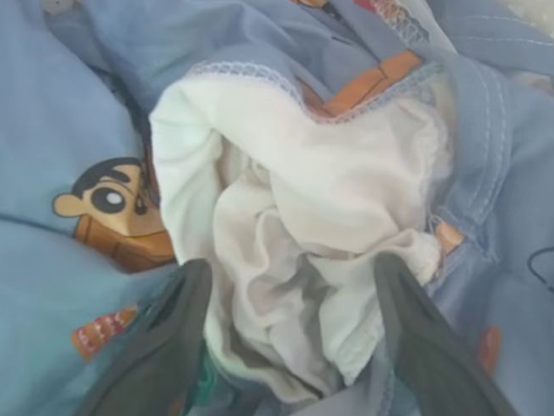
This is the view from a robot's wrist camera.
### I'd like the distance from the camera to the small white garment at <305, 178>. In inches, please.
Close to 3.5 inches.

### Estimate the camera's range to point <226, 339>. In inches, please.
Approximately 3.9 inches.

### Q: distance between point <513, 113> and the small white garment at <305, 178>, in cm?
It comes to 5.4 centimetres.

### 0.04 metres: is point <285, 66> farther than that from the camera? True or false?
true

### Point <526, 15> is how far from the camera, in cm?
Point <526, 15> sits about 12.3 centimetres away.

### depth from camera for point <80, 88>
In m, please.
0.109 metres or so.

